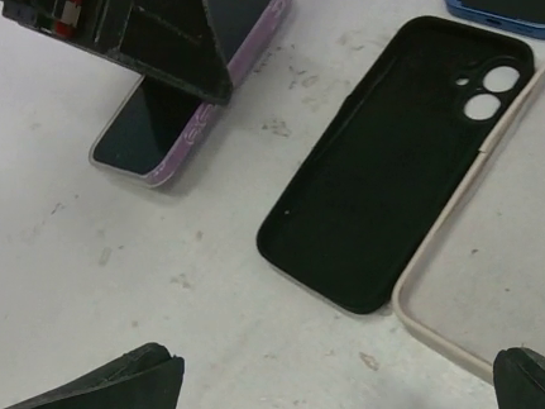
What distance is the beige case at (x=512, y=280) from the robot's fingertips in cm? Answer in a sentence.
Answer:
It measures 10.7 cm.
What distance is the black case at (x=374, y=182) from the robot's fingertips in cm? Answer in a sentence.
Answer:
It measures 13.5 cm.
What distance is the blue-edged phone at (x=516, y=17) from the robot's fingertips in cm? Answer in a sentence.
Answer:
It measures 21.2 cm.
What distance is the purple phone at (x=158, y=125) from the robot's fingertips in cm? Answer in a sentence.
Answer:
It measures 22.7 cm.
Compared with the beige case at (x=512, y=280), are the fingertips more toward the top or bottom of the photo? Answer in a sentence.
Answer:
The fingertips are nearer the bottom of the photo than the beige case at (x=512, y=280).
